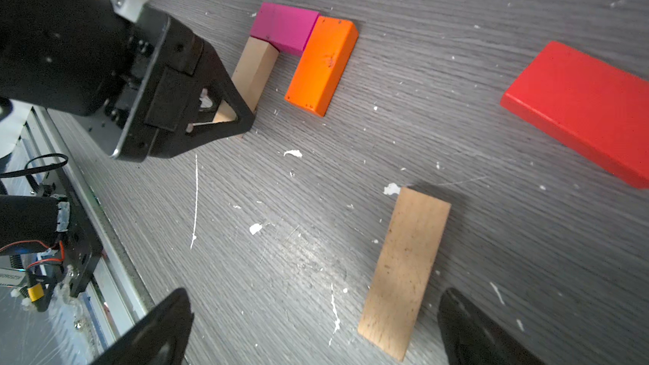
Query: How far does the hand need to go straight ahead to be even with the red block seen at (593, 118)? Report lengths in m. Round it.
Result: About 0.04 metres, forward only.
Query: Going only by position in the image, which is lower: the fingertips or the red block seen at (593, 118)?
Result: In the image, the fingertips appear lower than the red block seen at (593, 118).
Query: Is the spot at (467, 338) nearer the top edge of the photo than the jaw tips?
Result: No.
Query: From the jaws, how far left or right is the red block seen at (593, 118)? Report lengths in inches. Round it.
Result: Looks like 4 inches to the right.
